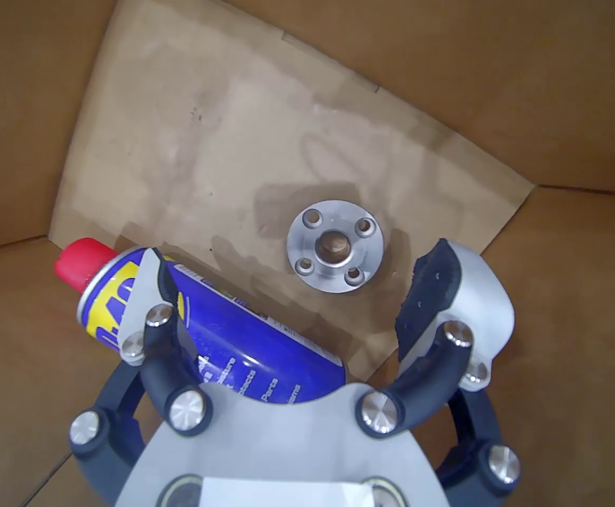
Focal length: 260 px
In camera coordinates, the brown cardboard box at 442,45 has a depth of 83 millimetres.
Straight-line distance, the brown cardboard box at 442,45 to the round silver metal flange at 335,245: 102 millimetres.
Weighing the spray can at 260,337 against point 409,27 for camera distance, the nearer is point 409,27.
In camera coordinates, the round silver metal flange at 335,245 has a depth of 151 millimetres.
